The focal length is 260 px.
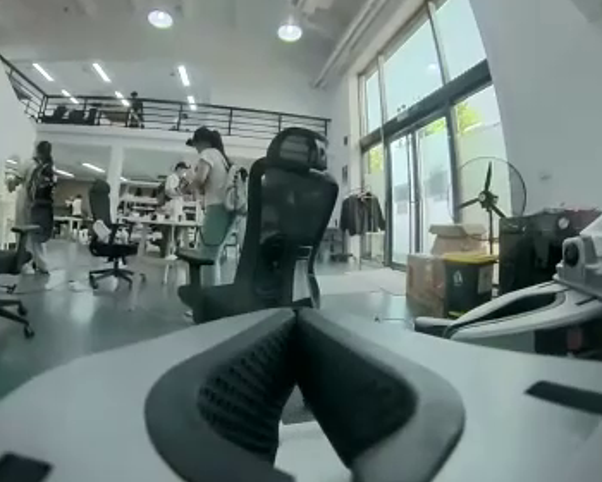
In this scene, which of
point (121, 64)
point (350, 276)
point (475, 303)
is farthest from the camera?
point (121, 64)

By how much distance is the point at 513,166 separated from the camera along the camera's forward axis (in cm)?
220.7

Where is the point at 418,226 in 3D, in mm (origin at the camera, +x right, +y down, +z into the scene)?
(2049, -204, 4368)

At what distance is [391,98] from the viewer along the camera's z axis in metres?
4.858

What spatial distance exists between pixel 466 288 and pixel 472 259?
261mm

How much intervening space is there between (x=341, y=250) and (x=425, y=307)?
409.0 cm

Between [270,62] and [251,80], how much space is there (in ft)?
2.574

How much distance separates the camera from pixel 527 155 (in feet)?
6.665

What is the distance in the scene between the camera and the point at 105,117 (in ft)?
17.399

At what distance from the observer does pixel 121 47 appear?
4.703 meters

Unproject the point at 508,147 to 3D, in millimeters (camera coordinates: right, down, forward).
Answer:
(2212, -888, 2230)

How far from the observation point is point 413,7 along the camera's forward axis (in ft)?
11.228

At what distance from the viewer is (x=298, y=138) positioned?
3.252 ft

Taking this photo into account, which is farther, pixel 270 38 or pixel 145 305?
pixel 270 38

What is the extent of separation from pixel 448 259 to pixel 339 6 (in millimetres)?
5741

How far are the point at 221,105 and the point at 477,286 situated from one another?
651.4 centimetres

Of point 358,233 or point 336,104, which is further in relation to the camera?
point 336,104

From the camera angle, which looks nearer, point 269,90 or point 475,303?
point 475,303

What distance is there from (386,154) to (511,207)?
3.247 m

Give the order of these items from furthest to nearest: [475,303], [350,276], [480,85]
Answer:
[350,276], [480,85], [475,303]

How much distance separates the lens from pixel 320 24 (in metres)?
4.889

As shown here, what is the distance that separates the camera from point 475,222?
318.6cm

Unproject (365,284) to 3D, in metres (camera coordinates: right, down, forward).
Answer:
(0.920, 0.644, 3.770)
